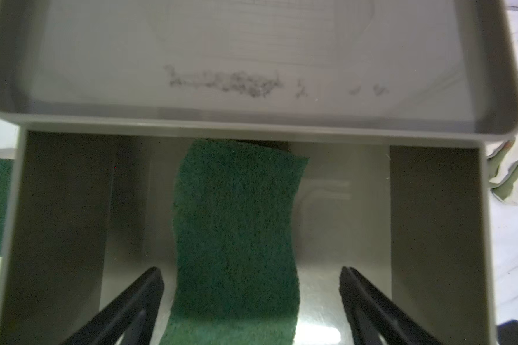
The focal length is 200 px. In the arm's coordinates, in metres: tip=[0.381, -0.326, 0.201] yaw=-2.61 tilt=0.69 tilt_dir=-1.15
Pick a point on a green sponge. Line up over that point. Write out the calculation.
Green sponge: at (235, 221)
Spot straight below the gripper: (252, 272)
Offset right in the picture ≈ -0.009 m
Offset up in the picture ≈ 0.025 m
Picture right, in the arm's axes = (cos(yaw), sin(yaw)) = (cos(-2.61), sin(-2.61)) = (-0.862, -0.507)
Picture up, in the arm's axes = (-sin(yaw), cos(yaw)) = (0.507, -0.862)
Move = offset right * picture right + offset up * picture up = -0.009 * (-0.862, -0.507) + 0.025 * (0.507, -0.862) = (0.020, -0.017) m
Target = tip + move = (0.381, -0.326) + (0.020, -0.017) = (0.401, -0.343) m
Distance to move = sqrt(0.020^2 + (-0.017)^2) = 0.026 m
Lined up before the move (within 0.02 m)? 0.026 >= 0.02, so no
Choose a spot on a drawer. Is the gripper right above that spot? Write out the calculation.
Drawer: at (60, 221)
Spot straight below the gripper: (252, 272)
Offset right in the picture ≈ -0.091 m
Offset up in the picture ≈ 0.026 m
Picture right, in the arm's axes = (cos(yaw), sin(yaw)) = (cos(-2.61), sin(-2.61)) = (-0.862, -0.507)
Picture up, in the arm's axes = (-sin(yaw), cos(yaw)) = (0.507, -0.862)
Move = offset right * picture right + offset up * picture up = -0.091 * (-0.862, -0.507) + 0.026 * (0.507, -0.862) = (0.092, 0.024) m
Target = tip + move = (0.381, -0.326) + (0.092, 0.024) = (0.473, -0.302) m
Distance to move = sqrt(0.092^2 + 0.024^2) = 0.095 m
Lined up (within 0.02 m)? 0.095 >= 0.02, so no
